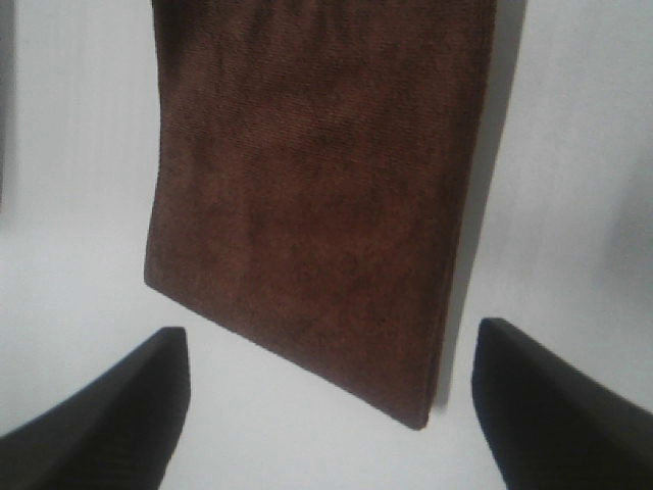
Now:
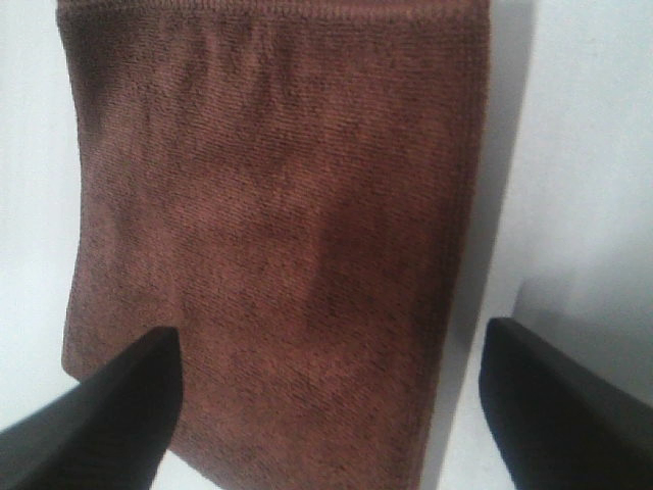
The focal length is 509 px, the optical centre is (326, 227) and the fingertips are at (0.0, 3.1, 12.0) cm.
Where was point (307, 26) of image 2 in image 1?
out of view
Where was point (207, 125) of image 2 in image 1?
[272, 60]
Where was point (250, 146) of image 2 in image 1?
[308, 73]
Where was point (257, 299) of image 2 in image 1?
[312, 198]
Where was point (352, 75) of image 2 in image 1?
[392, 6]
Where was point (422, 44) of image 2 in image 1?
out of view
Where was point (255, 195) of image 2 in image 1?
[311, 113]
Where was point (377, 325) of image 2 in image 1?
[410, 202]
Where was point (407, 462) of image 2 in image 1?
[435, 302]
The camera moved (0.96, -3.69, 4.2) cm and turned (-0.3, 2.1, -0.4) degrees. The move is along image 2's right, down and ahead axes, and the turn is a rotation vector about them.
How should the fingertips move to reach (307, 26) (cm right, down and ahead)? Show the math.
Match in image 1: out of view, so can't triangulate
Estimated depth ≈ 14.3 cm
Right of the camera = (x - centre x) × depth / focal length = (307 - 326) × 14.3 / 509 = -0.5 cm
Down from the camera = (y - centre y) × depth / focal length = (26 - 227) × 14.3 / 509 = -5.6 cm
From the fingertips = (right, down, depth) - fingertips = (-0.5, -5.6, 14.3) - (0.0, 3.1, 12.0) = (-0.5, -8.7, 2.3) cm
Between the fingers? no
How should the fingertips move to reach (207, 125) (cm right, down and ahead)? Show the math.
Match in image 1: (272, 60)
Lens distortion: small
With the camera's turn undone = (272, 60) rotated by (0.3, -2.1, 0.4) degrees = (254, 56)
Parallax in y = 56 - 125 = -69 px
Pixels from centre = 56 - 227 = -171 px
Depth = (focal length × move down - pixels from centre × move ahead) / parallax = (509 × (-3.69) - (-171) × 4.2) / (-69) = (-1878.21 - (-718.2)) / (-69) = -1160.01 / (-69) = 16.8 cm
Right of the camera = (x - centre x) × depth / focal length = (207 - 326) × 16.8 / 509 = -3.9 cm
Down from the camera = (y - centre y) × depth / focal length = (125 - 227) × 16.8 / 509 = -3.4 cm
From the fingertips = (right, down, depth) - fingertips = (-3.9, -3.4, 16.8) - (0.0, 3.1, 12.0) = (-3.9, -6.5, 4.8) cm
Between the fingers? no
